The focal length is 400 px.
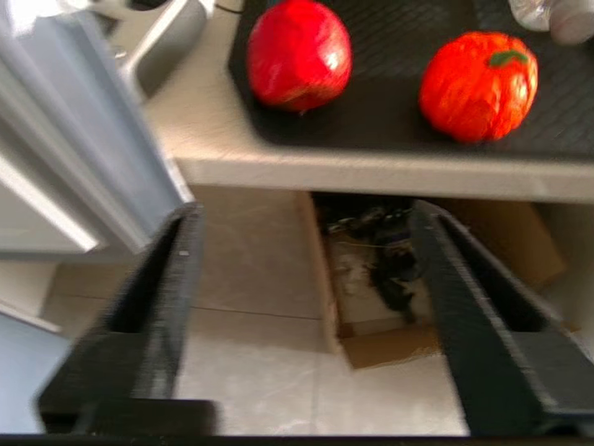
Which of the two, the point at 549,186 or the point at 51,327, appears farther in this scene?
the point at 51,327

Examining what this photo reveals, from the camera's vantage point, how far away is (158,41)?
1.113 ft

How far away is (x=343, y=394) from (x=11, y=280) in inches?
34.78

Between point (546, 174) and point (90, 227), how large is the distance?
1.148 ft

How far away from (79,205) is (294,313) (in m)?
0.925

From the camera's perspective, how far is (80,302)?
1181mm

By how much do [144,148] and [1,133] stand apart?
8.9cm

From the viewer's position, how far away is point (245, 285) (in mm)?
1195

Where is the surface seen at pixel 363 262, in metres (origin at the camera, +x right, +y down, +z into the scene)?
(0.198, 0.118, 1.249)

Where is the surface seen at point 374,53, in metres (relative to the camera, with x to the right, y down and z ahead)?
(0.069, -0.154, 0.368)

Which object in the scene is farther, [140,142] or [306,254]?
[306,254]

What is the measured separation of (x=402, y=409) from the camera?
1041mm

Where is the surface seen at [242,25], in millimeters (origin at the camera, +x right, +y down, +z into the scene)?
(-52, -185, 373)

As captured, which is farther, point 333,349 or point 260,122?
point 333,349

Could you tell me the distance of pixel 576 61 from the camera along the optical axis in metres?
0.349

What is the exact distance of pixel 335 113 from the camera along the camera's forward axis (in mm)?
335

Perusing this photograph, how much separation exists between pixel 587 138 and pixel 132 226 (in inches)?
13.91

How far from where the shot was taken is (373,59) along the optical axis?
1.194ft

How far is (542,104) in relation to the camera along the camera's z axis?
1.081 feet

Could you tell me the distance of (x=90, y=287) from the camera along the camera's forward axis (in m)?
1.204

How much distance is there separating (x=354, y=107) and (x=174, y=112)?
15.5 cm
